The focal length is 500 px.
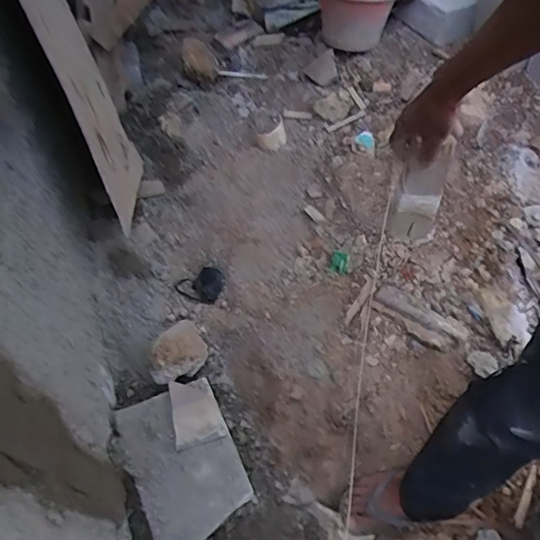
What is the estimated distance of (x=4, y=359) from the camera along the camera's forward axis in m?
0.61

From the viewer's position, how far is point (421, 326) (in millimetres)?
1011

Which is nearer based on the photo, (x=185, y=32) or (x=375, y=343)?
(x=375, y=343)

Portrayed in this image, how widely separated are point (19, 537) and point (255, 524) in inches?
22.28

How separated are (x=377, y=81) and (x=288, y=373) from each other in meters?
0.85

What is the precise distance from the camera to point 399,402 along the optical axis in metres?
1.02

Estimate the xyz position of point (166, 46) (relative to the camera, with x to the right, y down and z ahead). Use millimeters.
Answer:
(-335, -726, 1632)

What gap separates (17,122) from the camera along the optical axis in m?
0.83

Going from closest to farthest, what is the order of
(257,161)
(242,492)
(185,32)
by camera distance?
(242,492)
(257,161)
(185,32)

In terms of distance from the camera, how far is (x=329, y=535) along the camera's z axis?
987 mm

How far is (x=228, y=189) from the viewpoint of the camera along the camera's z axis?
1.25 meters

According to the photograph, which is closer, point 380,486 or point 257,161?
point 380,486

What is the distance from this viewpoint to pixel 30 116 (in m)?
0.90

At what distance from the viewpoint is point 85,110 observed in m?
0.88

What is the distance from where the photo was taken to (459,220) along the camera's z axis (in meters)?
1.10

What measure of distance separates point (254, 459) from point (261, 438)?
0.144 feet

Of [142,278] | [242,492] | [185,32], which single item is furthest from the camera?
[185,32]

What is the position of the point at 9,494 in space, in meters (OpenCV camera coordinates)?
(-0.284, 0.244, 0.548)

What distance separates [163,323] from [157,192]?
35.1 centimetres

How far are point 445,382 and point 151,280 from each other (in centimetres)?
66.4

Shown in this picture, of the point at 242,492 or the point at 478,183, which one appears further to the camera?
the point at 478,183

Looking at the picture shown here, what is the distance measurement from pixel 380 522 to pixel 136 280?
0.70 metres

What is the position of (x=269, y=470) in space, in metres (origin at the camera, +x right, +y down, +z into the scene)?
(-0.001, 0.404, 1.013)
